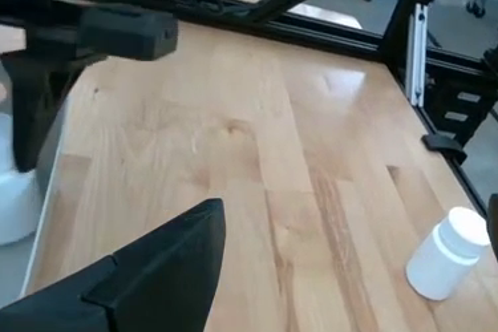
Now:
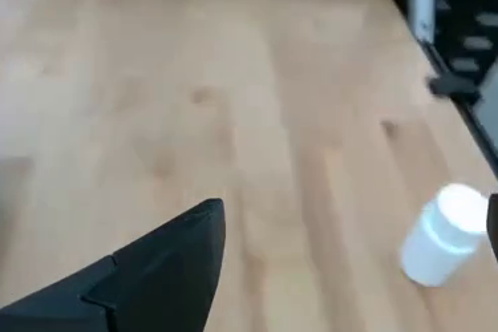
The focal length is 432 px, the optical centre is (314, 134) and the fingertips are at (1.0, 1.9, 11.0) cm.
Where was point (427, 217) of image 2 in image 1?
[436, 232]
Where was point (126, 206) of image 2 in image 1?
[171, 206]
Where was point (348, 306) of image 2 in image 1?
[366, 308]
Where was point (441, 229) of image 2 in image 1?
[450, 241]
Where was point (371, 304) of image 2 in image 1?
[385, 310]
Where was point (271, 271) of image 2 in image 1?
[299, 272]
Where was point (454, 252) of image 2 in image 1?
[461, 263]
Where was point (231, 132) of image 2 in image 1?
[259, 157]
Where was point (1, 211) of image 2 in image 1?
[63, 199]
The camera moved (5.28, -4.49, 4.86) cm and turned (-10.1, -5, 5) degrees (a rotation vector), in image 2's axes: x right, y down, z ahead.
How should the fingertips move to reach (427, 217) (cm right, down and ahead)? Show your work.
Match in image 1: (436, 232)
Lens distortion: small
Corrected for the turn = (436, 232) rotated by (10.1, 5, -5) degrees = (480, 143)
Disparity in y = 143 - 217 = -74 px
Pixels from centre = 143 - 134 = 9 px
Depth = (focal length * move down - pixels from centre * move ahead) / disparity = (432 * (-4.49) - 9 * 4.86) / (-74) = (-1939.68 - 43.74) / (-74) = -1983.42 / (-74) = 26.8 cm
Right of the camera = (x - centre x) * depth / focal length = (427 - 314) * 26.8 / 432 = 7.0 cm
Down from the camera = (y - centre y) * depth / focal length = (217 - 134) * 26.8 / 432 = 5.1 cm
Offset = (right, down, depth) - fingertips = (7.0, 5.1, 26.8) - (1.0, 1.9, 11.0) = (6.0, 3.2, 15.8) cm
Would the fingertips close on that exact spot? no
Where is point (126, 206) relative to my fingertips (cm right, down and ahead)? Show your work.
Match in image 1: (171, 206)
Lens distortion: small
Corrected for the turn = (171, 206) rotated by (10.1, 5, -5) degrees = (217, 139)
Disparity in x = 217 - 126 = 91 px
Pixels from centre = 217 - 314 = -97 px
Depth = (focal length * move right - pixels from centre * move ahead) / disparity = (432 * 5.28 - (-97) * 4.86) / 91 = (2280.96 - (-471.42)) / 91 = 2752.38 / 91 = 30.2 cm
Right of the camera = (x - centre x) * depth / focal length = (126 - 314) * 30.2 / 432 = -13.1 cm
Down from the camera = (y - centre y) * depth / focal length = (206 - 134) * 30.2 / 432 = 5.0 cm
Offset = (right, down, depth) - fingertips = (-13.1, 5.0, 30.2) - (1.0, 1.9, 11.0) = (-14.1, 3.1, 19.2) cm
Would the fingertips close on that exact spot? no
